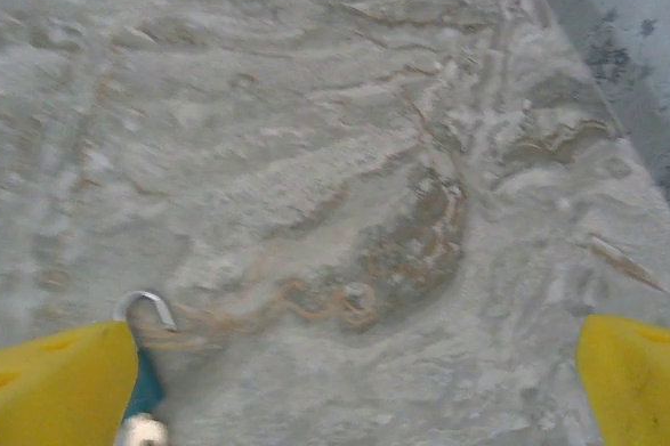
gripper move toward the padlock (centimetres):
left by 9, down by 9 and forward by 6
